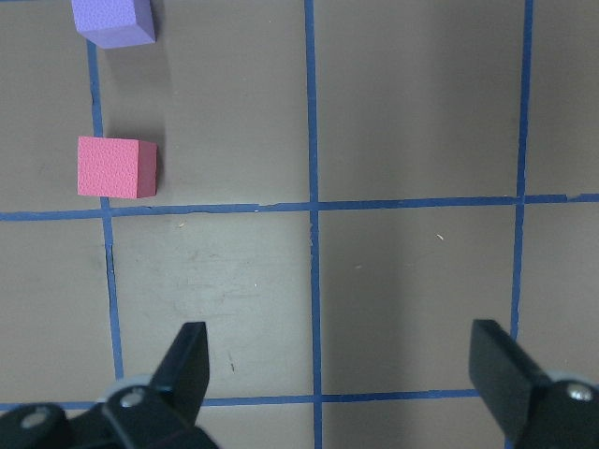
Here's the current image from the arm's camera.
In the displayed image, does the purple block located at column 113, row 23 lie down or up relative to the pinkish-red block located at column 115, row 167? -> up
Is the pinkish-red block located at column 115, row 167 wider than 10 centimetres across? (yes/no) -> no
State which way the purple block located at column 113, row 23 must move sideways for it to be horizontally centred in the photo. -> right
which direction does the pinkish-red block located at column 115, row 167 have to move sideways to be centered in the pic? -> right
